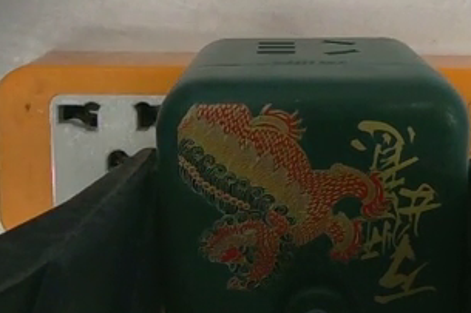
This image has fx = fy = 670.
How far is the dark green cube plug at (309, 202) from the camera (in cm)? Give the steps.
Physical size: about 5.3 cm
Endpoints: (159, 202), (464, 202)
Size in the image = 464 - 159 = 305 px
Distance = focal length * physical size / size in the image = 670 * 5.3 / 305 = 11.6 cm
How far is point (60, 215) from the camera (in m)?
0.101
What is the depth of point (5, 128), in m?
0.175
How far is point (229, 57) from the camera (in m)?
0.136
